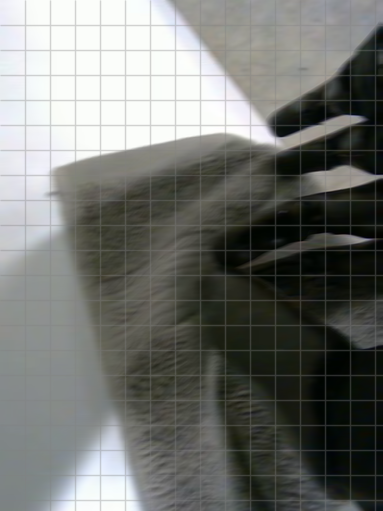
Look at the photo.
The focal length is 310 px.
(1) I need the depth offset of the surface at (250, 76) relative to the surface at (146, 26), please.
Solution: ~17.9 cm
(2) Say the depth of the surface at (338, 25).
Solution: ~48.0 cm
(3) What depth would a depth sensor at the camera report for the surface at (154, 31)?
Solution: ~38.7 cm
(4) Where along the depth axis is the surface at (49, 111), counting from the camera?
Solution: ~18.1 cm
